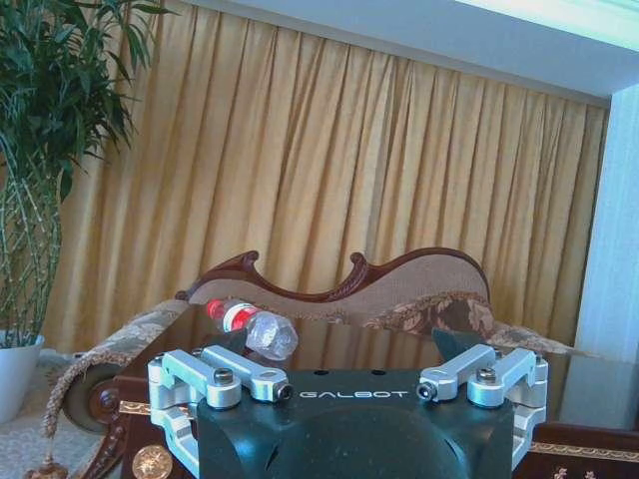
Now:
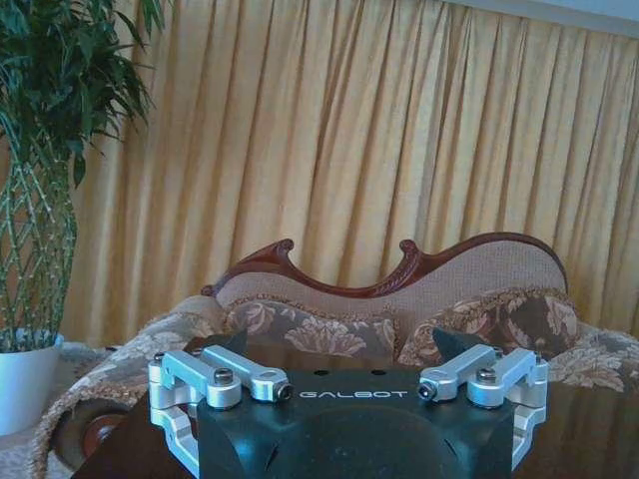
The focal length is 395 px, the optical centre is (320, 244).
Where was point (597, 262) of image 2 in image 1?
[519, 276]
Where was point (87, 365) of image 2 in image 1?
[57, 370]
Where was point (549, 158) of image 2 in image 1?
[478, 186]
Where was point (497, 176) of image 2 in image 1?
[436, 201]
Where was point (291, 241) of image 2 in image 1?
[256, 253]
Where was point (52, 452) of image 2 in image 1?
[62, 411]
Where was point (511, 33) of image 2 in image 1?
[445, 82]
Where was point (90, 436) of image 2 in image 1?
[94, 397]
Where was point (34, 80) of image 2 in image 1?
[35, 107]
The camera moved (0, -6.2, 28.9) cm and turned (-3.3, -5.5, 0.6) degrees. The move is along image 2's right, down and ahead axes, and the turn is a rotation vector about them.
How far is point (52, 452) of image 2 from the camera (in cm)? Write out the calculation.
Same point in image 1: (62, 411)
Lens distortion: small
Corrected for the turn = (62, 411) rotated by (3.3, 5.5, -0.6) degrees = (119, 379)
Disparity in y = 379 − 452 = -73 px
Pixels from centre = 379 − 244 = 135 px
Depth = (focal length × move down − pixels from centre × move ahead) ÷ disparity = (395 × (-6.2) − 135 × 28.9) ÷ (-73) = (-2449 − 3901.5) ÷ (-73) = -6350.5 ÷ (-73) = 87.0 cm
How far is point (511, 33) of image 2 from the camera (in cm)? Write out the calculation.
Same point in image 1: (445, 82)
Lens distortion: small
Corrected for the turn = (445, 82) rotated by (3.3, 5.5, -0.6) degrees = (490, 47)
Disparity in x = 490 − 511 = -21 px
Pixels from centre = 490 − 320 = 170 px
Depth = (focal length × move right − pixels from centre × move ahead) ÷ disparity = (395 × 0 − 170 × 28.9) ÷ (-21) = (0 − 4913) ÷ (-21) = -4913 ÷ (-21) = 234.0 cm
